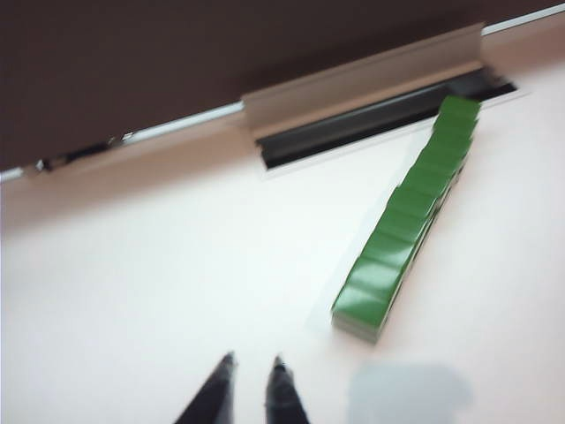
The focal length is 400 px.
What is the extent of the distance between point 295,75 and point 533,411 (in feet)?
1.534

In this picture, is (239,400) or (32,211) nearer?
(239,400)

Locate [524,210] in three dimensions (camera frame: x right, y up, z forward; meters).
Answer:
(0.256, 0.003, 0.439)

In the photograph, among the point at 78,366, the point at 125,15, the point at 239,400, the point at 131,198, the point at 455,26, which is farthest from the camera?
the point at 455,26

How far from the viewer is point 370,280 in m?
0.361

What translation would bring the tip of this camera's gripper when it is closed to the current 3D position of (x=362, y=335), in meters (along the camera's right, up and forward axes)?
(0.075, -0.072, 0.268)

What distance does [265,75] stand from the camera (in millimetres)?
550

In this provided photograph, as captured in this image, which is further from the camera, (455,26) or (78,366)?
(455,26)

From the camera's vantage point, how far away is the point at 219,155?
56.2cm

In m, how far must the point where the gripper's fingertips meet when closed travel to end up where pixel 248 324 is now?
0.313

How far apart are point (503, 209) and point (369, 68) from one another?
0.260 m

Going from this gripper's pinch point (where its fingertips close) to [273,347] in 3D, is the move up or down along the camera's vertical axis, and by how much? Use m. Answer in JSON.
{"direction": "down", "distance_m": 0.089}

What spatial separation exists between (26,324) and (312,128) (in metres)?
0.421

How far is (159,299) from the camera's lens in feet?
1.405

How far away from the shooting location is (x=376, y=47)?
0.571m

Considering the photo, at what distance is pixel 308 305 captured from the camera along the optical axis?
0.403m

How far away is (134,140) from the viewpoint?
1.995ft

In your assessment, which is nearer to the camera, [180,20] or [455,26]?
[180,20]

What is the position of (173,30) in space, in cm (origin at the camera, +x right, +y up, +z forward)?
(-13.5, 21.1, 46.6)

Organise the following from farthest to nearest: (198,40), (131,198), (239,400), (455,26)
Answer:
1. (455,26)
2. (131,198)
3. (198,40)
4. (239,400)

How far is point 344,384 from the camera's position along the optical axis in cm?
35.1

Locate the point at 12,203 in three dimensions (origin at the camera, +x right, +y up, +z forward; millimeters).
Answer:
(-382, 13, 555)

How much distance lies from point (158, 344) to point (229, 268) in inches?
4.09

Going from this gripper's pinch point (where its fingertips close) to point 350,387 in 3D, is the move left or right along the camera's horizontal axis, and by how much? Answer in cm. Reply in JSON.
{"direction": "right", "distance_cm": 6.2}

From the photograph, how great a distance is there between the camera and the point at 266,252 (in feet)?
1.474

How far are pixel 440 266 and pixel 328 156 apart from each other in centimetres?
20.5

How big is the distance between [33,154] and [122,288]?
24.5cm
